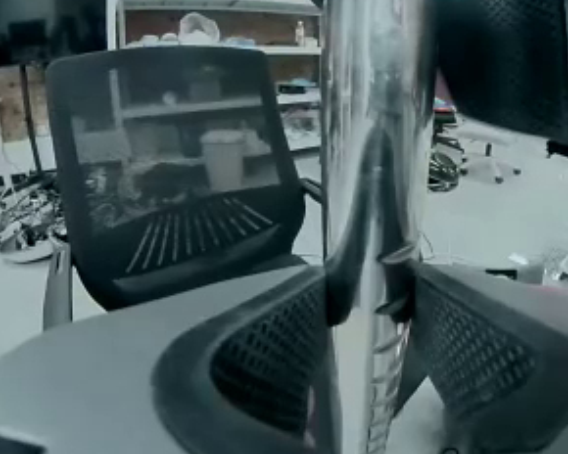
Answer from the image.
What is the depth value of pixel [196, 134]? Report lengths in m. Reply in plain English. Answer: From where the picture was taken, pixel [196, 134] is about 0.64m away.
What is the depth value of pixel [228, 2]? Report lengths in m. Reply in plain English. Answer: From where the picture was taken, pixel [228, 2] is about 2.17m away.
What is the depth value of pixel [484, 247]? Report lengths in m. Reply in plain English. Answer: From where the picture was taken, pixel [484, 247] is about 1.49m away.
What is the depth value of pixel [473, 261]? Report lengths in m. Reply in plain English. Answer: From where the picture was taken, pixel [473, 261] is about 1.42m away.
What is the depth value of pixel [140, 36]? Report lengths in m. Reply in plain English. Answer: From where the picture was taken, pixel [140, 36] is about 2.33m away.
